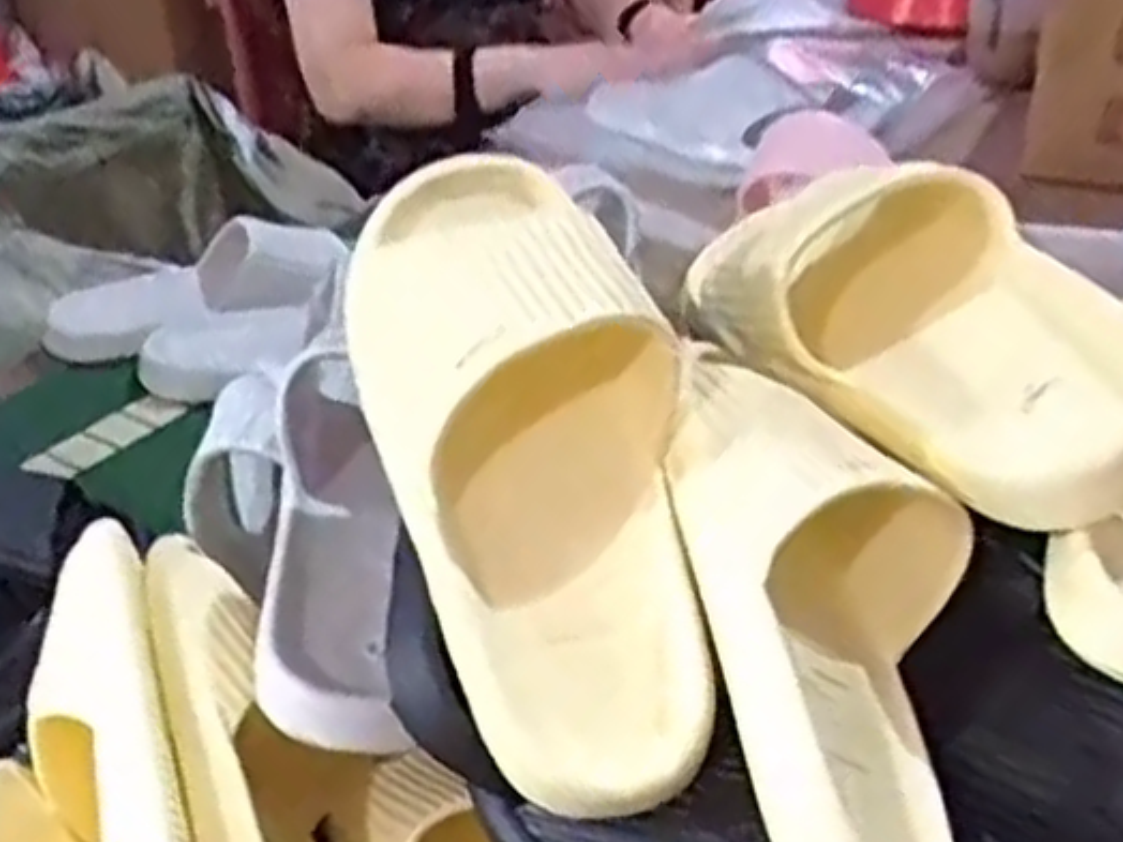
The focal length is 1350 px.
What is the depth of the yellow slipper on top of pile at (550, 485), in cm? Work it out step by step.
Endpoints: (442, 162), (670, 800)
Physical span ≈ 23.5 cm
Span in the image = √((670 - 442)² + (800 - 162)²) = 678 px
Distance = focal length × physical span / span in the image = 1350 × 23.5 / 678 = 46.8 cm
